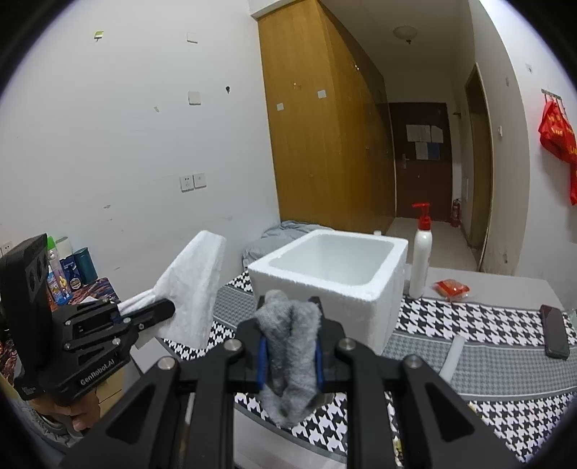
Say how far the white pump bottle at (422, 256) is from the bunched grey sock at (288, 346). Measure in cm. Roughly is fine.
39 cm
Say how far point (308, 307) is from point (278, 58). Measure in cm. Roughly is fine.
193 cm
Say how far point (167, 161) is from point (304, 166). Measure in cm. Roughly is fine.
96 cm
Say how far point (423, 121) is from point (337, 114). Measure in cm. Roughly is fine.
263 cm
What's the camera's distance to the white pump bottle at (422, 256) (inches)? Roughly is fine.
15 in
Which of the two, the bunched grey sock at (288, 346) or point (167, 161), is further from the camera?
point (167, 161)
